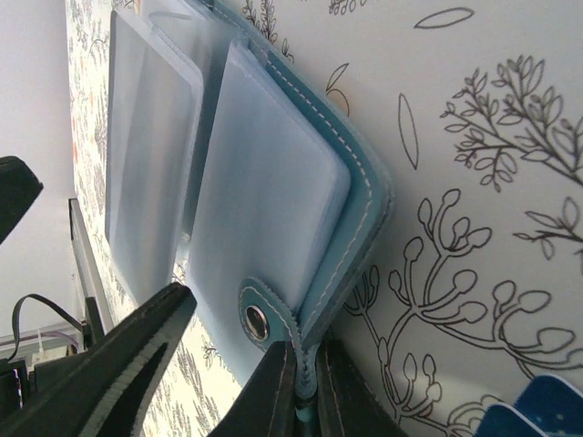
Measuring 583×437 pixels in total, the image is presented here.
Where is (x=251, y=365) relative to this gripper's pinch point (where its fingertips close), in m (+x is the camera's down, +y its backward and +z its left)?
(0.008, -0.019, 0.017)

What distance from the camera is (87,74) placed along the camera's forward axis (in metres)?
0.38

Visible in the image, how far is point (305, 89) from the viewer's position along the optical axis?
0.09 m

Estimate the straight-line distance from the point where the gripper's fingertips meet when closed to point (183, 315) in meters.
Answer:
0.04

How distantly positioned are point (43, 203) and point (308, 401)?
0.66m

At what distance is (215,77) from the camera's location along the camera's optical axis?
110mm

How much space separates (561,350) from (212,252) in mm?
95

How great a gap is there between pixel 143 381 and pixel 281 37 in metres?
0.10

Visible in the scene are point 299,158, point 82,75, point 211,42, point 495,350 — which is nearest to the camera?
point 495,350

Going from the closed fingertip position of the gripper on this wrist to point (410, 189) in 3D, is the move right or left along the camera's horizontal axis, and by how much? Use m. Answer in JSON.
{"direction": "right", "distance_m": 0.017}

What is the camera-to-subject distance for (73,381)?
0.274 ft

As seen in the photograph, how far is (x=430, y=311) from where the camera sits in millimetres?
71

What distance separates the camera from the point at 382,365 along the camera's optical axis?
83 millimetres

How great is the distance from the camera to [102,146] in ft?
1.15

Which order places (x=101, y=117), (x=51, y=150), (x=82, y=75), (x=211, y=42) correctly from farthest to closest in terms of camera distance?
(x=51, y=150) > (x=82, y=75) > (x=101, y=117) > (x=211, y=42)

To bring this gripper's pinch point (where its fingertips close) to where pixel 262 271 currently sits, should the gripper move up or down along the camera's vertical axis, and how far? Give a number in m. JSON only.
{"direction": "up", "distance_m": 0.021}

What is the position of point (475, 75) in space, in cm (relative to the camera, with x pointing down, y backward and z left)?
(-2.2, -5.9, -2.9)

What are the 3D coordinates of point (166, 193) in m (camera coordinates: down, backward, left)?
(-0.008, -0.135, 0.043)

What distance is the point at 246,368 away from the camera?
11.8cm

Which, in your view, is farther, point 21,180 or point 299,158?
point 21,180

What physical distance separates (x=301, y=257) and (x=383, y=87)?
3.8 cm

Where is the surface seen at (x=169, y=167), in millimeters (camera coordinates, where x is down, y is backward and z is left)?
(-17, -130, 40)

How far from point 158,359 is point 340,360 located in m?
0.06

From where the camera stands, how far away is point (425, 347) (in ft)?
0.24

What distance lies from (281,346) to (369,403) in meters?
0.03

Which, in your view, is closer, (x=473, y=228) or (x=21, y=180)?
(x=473, y=228)
